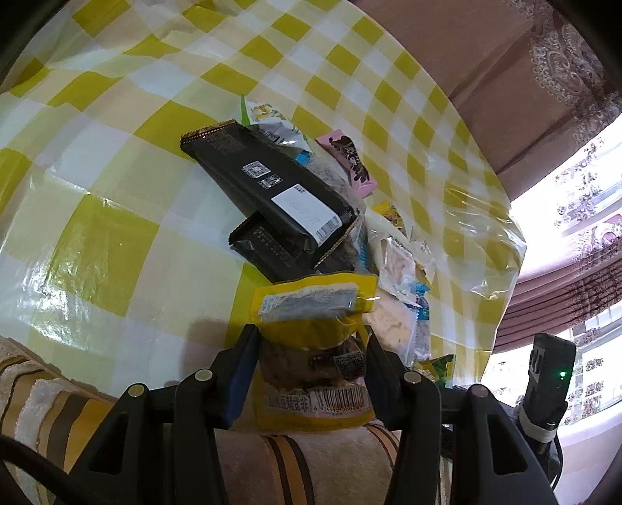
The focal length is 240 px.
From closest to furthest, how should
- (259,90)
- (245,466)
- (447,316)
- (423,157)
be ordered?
(245,466) → (259,90) → (447,316) → (423,157)

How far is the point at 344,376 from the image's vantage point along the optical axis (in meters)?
0.099

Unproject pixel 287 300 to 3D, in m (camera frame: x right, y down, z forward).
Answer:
(-0.009, 0.016, 0.113)

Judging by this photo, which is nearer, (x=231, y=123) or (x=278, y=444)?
(x=278, y=444)

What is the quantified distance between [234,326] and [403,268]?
144 mm

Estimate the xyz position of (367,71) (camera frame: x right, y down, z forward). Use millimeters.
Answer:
(113, -363, 326)

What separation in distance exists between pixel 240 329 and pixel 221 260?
4.3cm

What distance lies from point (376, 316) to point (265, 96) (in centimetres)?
25.3

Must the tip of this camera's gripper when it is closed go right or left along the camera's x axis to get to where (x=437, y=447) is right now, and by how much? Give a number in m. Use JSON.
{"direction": "right", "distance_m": 0.034}

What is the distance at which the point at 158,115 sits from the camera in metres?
0.134

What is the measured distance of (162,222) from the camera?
121 mm

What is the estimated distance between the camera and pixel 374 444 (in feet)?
0.366

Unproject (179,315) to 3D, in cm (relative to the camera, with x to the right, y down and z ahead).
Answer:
(-6.8, 2.6, 11.4)

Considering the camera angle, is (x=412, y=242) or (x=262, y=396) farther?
(x=412, y=242)

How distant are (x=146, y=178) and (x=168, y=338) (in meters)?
0.099

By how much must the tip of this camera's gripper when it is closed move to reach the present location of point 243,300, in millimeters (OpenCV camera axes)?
(-38, -15, 9)

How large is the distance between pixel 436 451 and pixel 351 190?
209 mm

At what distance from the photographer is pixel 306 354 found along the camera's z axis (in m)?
0.102

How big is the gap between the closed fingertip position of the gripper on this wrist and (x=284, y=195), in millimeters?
78

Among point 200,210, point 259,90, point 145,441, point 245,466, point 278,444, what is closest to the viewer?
point 145,441

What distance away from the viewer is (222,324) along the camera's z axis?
12.7 centimetres

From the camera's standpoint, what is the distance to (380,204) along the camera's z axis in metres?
0.267

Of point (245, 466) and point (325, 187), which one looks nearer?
point (245, 466)

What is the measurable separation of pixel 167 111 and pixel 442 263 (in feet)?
1.352

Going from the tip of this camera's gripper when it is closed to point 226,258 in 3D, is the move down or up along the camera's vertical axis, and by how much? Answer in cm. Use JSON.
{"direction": "up", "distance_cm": 4.0}

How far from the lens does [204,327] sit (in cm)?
12.1

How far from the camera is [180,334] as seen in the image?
4.37 inches
